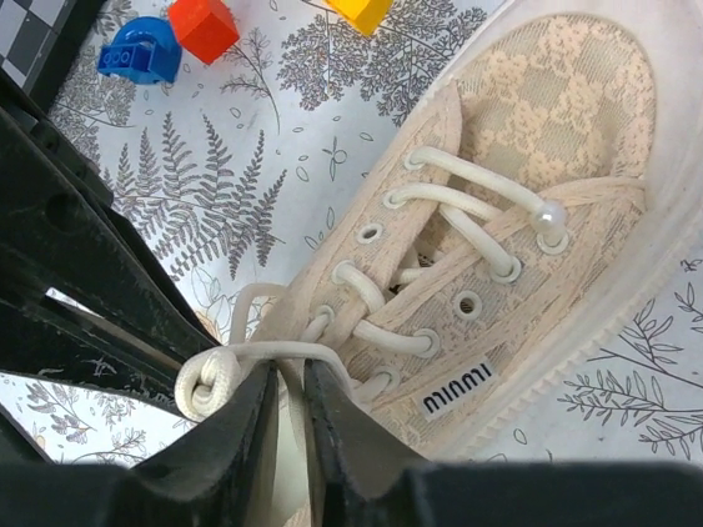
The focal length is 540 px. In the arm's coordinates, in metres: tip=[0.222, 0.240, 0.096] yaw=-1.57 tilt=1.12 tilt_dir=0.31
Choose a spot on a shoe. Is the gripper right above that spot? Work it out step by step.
Shoe: pixel (520, 225)
Going straight down, the gripper lands at: (289, 372)
Offset right in the image ≈ 0.057 m
Offset up in the image ≈ 0.041 m
Image right, in the arm's axes = (cos(yaw), sin(yaw)) = (cos(-1.57), sin(-1.57)) = (0.001, -1.000)
Image up, in the arm's axes = (-sin(yaw), cos(yaw)) = (1.000, 0.001)
Move = offset right × image right + offset up × image up = 0.057 × (0.001, -1.000) + 0.041 × (1.000, 0.001) = (0.041, -0.057) m
Target = tip + move = (0.222, 0.240) + (0.041, -0.057) = (0.263, 0.183) m
Length of the move = √(0.041² + (-0.057)²) = 0.070 m
Lined up (within 0.02 m)? 0.070 ≥ 0.02, so no
